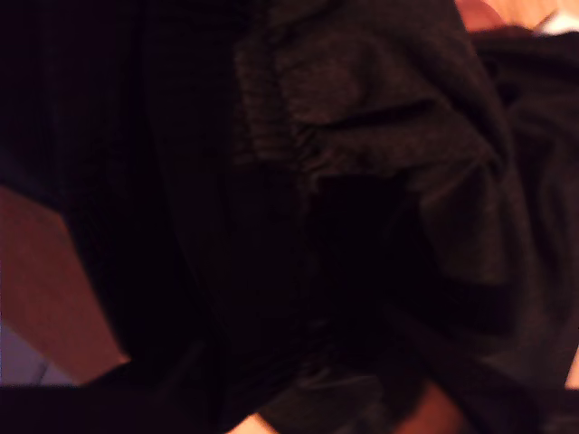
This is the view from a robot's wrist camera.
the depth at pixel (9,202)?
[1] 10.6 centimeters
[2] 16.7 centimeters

2

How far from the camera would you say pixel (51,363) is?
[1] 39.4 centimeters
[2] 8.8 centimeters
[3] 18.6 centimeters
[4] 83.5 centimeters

3

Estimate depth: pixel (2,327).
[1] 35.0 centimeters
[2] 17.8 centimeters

2

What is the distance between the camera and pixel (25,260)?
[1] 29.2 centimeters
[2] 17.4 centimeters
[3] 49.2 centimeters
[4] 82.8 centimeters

2

